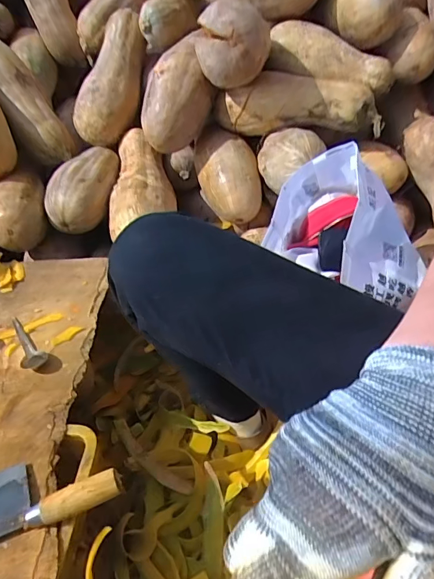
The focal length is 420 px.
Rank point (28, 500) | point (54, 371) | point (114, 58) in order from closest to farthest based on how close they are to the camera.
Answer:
point (28, 500)
point (54, 371)
point (114, 58)

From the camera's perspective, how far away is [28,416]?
57.3 centimetres

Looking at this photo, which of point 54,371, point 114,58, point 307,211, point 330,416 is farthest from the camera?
point 114,58

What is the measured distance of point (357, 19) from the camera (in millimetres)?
879

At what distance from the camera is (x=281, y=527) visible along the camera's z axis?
0.158 meters

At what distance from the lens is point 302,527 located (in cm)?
15.3

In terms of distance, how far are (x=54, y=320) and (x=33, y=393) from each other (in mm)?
157

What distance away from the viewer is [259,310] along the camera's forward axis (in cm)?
38.9

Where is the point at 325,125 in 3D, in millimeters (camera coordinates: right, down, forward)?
(224, -336, 879)

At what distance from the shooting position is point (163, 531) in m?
0.595

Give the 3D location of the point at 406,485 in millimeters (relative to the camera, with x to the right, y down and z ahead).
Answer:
(71, 73, 153)

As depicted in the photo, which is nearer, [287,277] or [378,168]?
[287,277]

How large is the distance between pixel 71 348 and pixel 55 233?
1.118ft

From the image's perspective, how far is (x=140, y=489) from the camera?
67.5cm

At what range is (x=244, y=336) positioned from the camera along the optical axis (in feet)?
1.278

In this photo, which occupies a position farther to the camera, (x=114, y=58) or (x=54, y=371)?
(x=114, y=58)

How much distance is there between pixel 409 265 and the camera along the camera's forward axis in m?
0.735

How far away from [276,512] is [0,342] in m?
0.657

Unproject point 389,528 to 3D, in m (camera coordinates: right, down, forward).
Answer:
(0.062, 0.085, 0.146)

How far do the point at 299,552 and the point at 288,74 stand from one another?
902 mm

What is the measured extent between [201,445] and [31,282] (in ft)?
1.470

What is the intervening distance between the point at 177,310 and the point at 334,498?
0.287 m

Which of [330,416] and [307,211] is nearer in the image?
[330,416]
